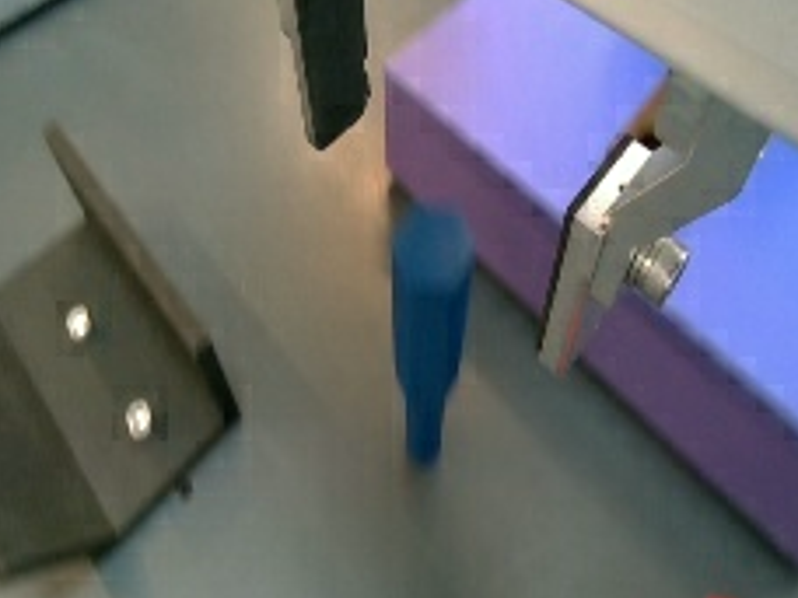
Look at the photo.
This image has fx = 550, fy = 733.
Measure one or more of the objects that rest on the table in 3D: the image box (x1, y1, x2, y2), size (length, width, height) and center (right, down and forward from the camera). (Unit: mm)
1. blue peg: [392, 206, 472, 465]; [21, 19, 99]; [9, 21, 186] mm

